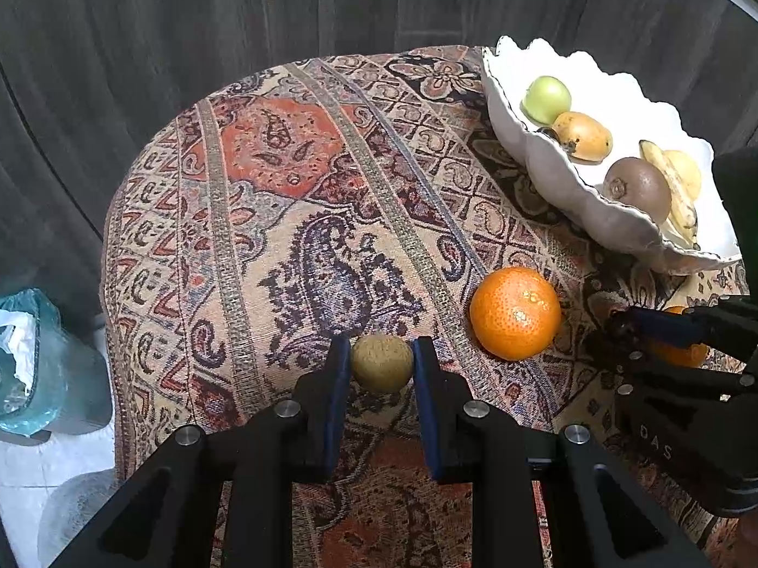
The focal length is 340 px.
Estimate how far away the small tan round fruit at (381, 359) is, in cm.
11.7
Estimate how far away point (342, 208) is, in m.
0.201
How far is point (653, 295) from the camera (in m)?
0.186
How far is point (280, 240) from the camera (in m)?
0.183
